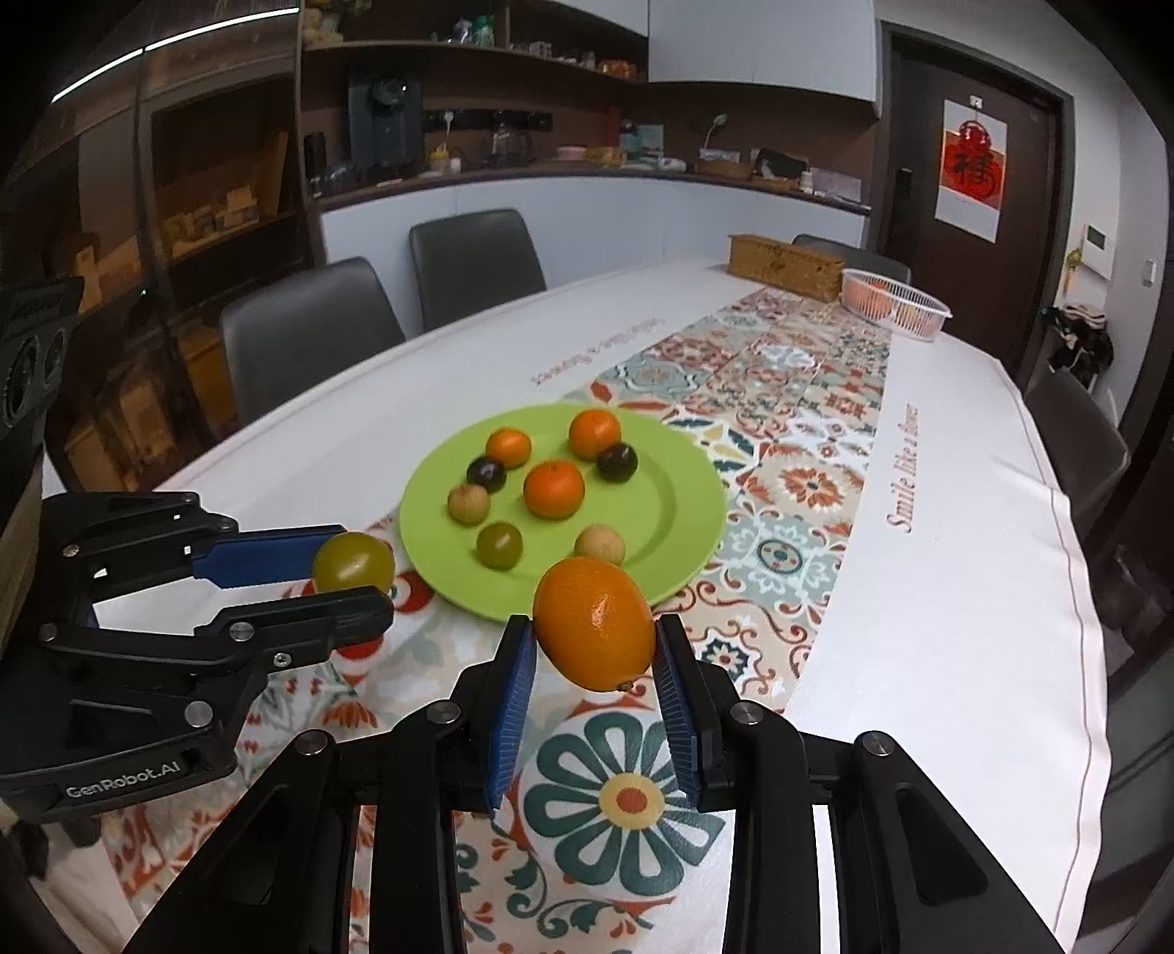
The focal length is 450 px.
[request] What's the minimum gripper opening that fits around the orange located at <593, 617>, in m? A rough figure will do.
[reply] 0.03 m
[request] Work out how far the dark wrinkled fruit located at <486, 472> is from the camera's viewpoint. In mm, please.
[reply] 305 mm
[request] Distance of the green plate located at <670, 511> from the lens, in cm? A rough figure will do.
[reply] 30 cm
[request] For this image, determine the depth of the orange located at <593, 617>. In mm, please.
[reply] 108 mm
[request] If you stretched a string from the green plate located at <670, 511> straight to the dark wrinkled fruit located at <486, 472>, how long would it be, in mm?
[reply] 127 mm
